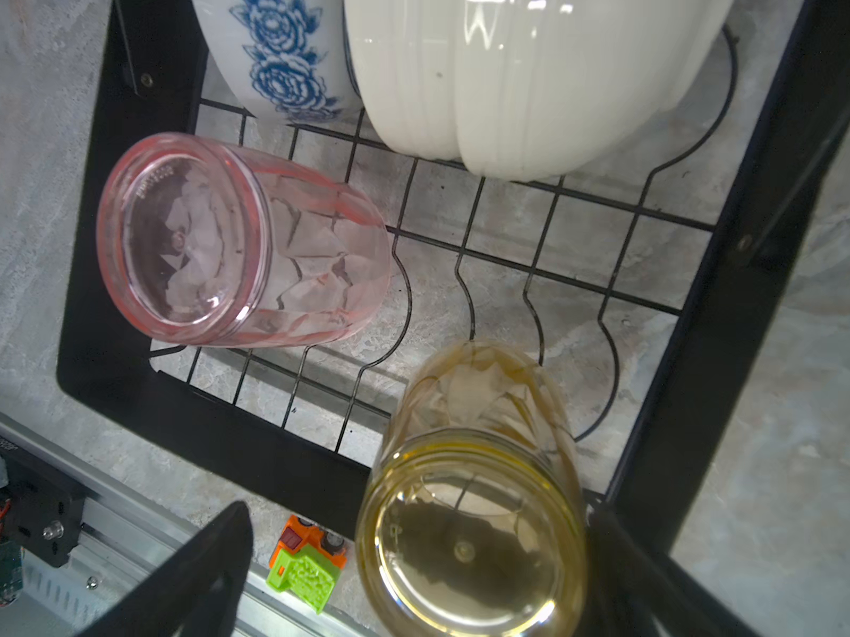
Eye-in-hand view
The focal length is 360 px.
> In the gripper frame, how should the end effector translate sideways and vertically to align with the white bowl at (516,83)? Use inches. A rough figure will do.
1 in right and 4 in up
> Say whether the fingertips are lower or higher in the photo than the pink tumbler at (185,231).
lower
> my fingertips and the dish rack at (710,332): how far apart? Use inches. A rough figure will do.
approximately 5 in
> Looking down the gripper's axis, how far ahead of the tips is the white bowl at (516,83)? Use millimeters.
approximately 53 mm
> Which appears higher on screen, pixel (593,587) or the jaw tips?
the jaw tips
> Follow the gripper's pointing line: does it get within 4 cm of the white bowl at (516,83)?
no
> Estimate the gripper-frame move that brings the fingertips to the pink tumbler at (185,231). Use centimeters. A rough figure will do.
7 cm left, 6 cm up and 5 cm forward
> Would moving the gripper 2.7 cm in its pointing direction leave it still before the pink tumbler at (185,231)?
yes
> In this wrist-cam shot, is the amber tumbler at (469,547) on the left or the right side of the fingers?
right
